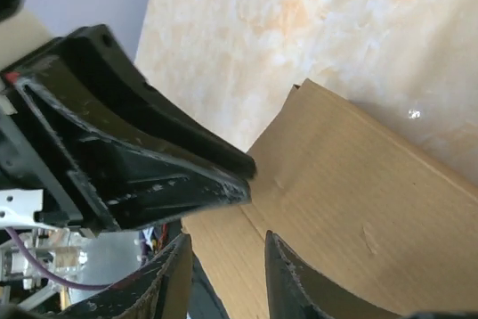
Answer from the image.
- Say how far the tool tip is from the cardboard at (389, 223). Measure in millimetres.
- 78 mm
